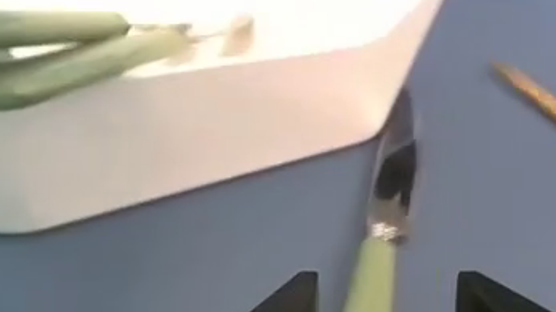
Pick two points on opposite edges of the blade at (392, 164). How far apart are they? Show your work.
Real span ≈ 1.7 cm
Endpoints: (377, 163), (415, 167)
Span in the image = √((415 − 377)² + (167 − 163)²) = 38 px
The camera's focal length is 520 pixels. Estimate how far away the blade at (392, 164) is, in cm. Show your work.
Distance = focal length × real span / span in the image = 520 × 1.7 / 38 = 23.3 cm
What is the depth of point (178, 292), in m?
0.165
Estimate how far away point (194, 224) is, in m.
0.186
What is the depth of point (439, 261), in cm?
19.7
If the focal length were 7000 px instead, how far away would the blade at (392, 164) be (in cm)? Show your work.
Distance = focal length × real span / span in the image = 7000 × 1.7 / 38 = 313.2 cm
